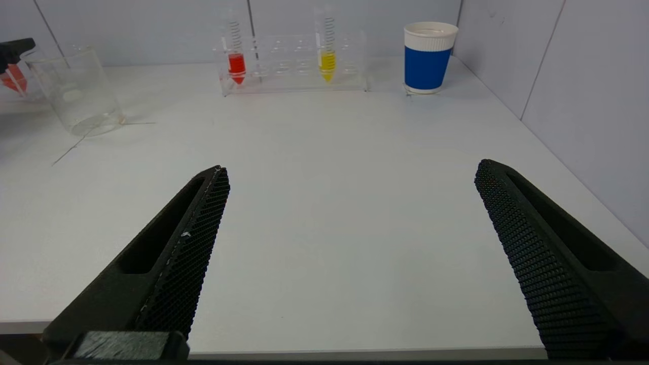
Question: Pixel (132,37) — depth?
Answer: 650 mm

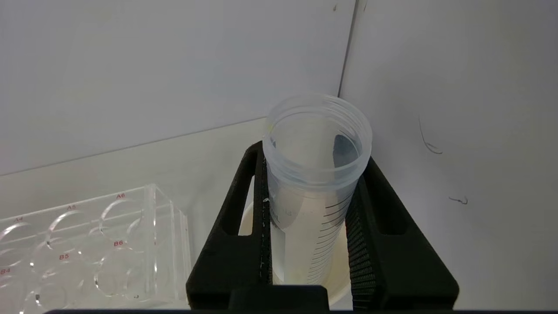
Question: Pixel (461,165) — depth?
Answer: 168 mm

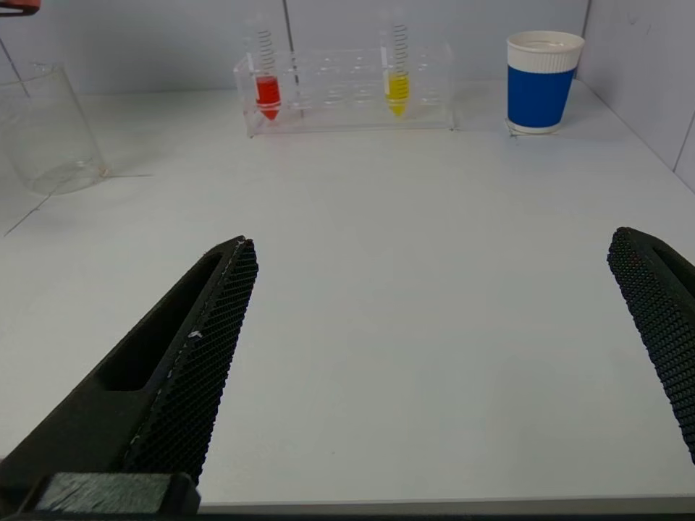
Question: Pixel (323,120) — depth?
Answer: 554 mm

